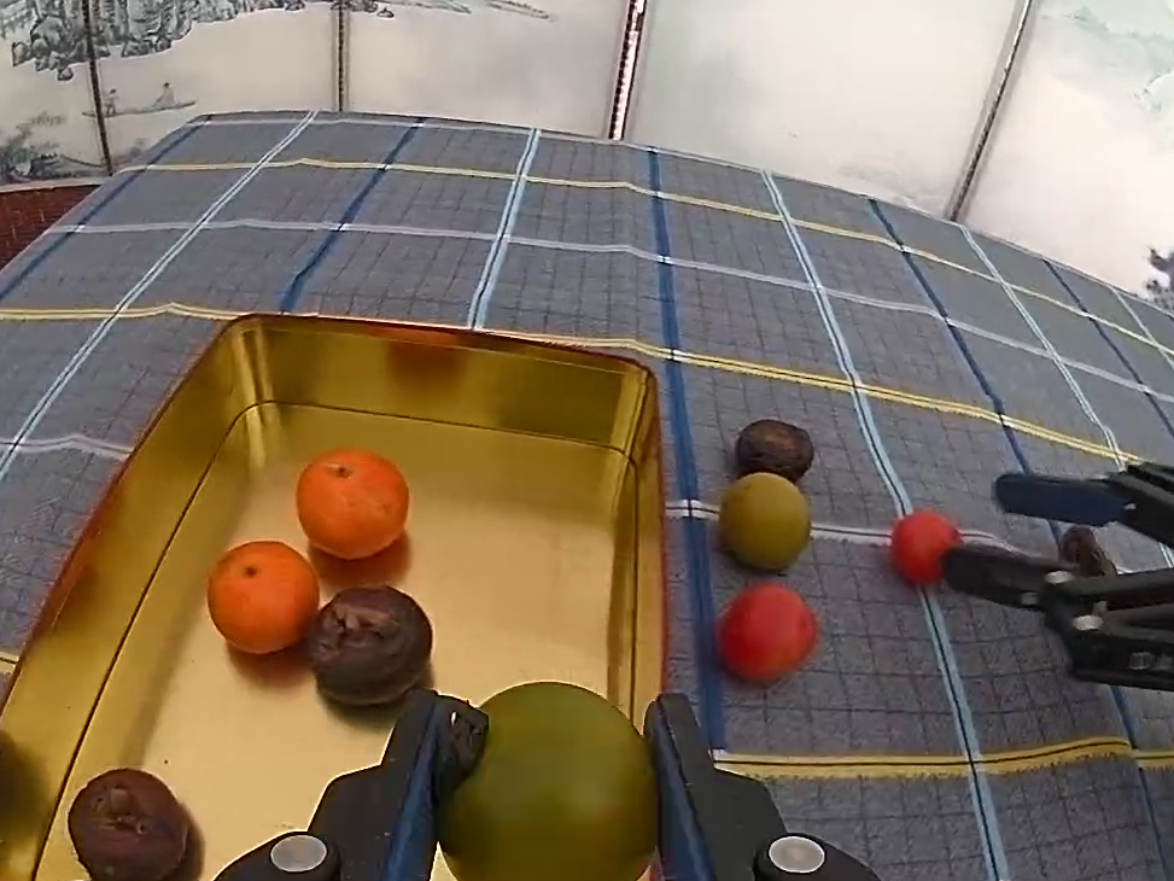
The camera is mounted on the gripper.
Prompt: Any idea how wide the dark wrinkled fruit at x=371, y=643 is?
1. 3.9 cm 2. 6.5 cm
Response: 1

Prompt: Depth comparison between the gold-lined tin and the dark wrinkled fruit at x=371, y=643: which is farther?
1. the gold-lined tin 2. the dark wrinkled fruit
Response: 1

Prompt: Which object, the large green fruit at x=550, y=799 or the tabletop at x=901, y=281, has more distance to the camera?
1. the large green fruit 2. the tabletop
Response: 2

